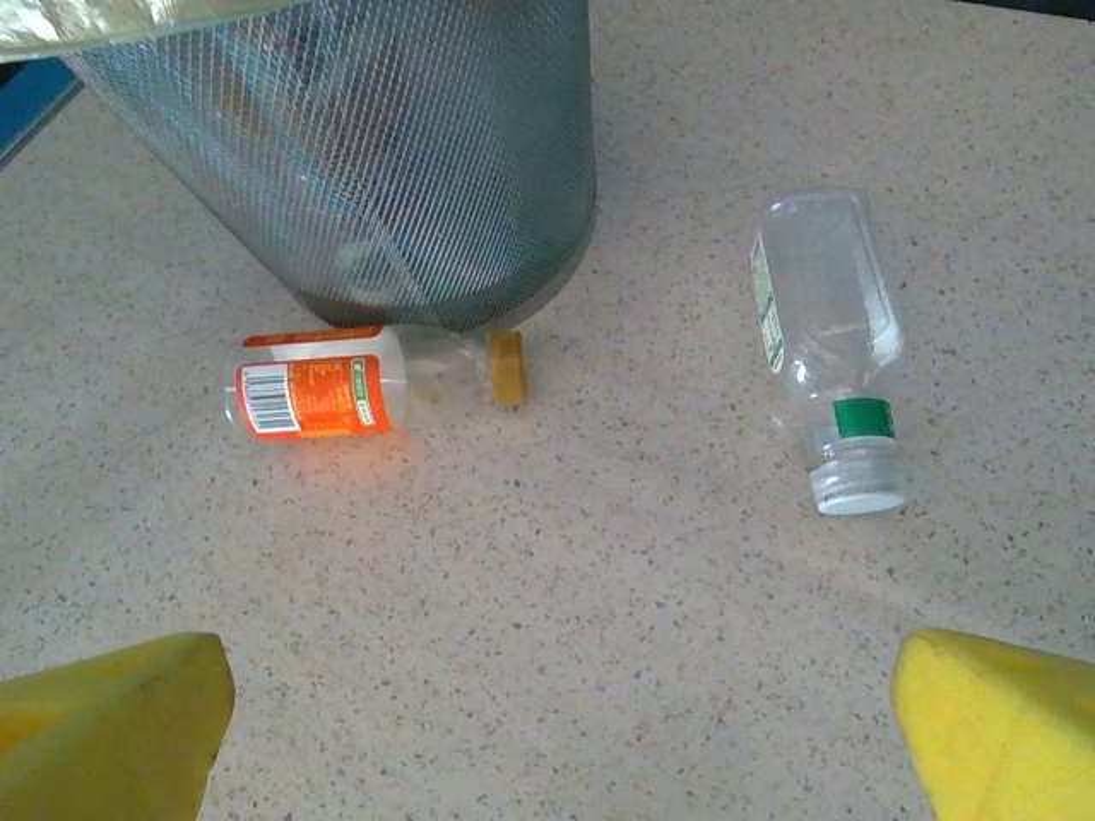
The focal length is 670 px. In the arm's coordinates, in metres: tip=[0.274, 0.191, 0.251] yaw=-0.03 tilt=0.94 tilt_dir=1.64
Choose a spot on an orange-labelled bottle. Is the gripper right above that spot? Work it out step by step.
Orange-labelled bottle: at (317, 385)
Spot straight below the gripper: (629, 728)
Offset right in the image ≈ -0.147 m
Offset up in the image ≈ 0.158 m
Image right, in the arm's axes = (cos(yaw), sin(yaw)) = (cos(-0.03), sin(-0.03)) = (1.000, -0.030)
Image up, in the arm's axes = (-sin(yaw), cos(yaw)) = (0.030, 1.000)
Move = offset right × image right + offset up × image up = -0.147 × (1.000, -0.030) + 0.158 × (0.030, 1.000) = (-0.142, 0.162) m
Target = tip + move = (0.274, 0.191) + (-0.142, 0.162) = (0.132, 0.353) m
Distance to move = √((-0.142)² + 0.162²) = 0.215 m
Lined up (within 0.02 m)? 0.215 ≥ 0.02, so no
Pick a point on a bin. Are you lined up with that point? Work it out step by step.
Bin: at (428, 171)
Spot straight below the gripper: (629, 728)
Offset right in the image ≈ -0.066 m
Offset up in the image ≈ 0.207 m
Image right, in the arm's axes = (cos(yaw), sin(yaw)) = (cos(-0.03), sin(-0.03)) = (1.000, -0.030)
Image up, in the arm's axes = (-sin(yaw), cos(yaw)) = (0.030, 1.000)
Move = offset right × image right + offset up × image up = -0.066 × (1.000, -0.030) + 0.207 × (0.030, 1.000) = (-0.060, 0.209) m
Target = tip + move = (0.274, 0.191) + (-0.060, 0.209) = (0.214, 0.400) m
Distance to move = √((-0.060)² + 0.209²) = 0.217 m
Lined up (within 0.02 m)? 0.217 ≥ 0.02, so no
